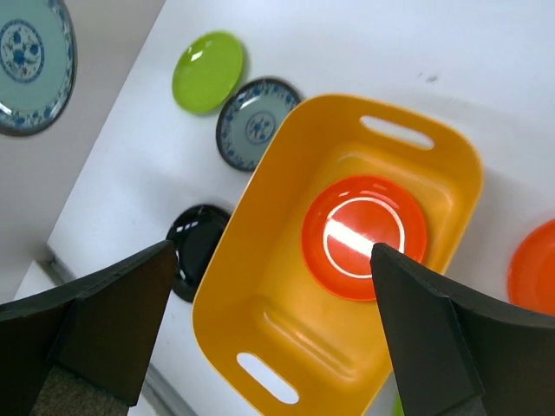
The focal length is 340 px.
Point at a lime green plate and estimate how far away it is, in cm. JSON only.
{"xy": [206, 74], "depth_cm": 59.0}
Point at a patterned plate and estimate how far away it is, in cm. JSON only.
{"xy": [251, 116], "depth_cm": 53.0}
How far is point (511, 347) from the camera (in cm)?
5.6
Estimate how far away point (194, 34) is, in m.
0.63
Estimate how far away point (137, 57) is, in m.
0.70
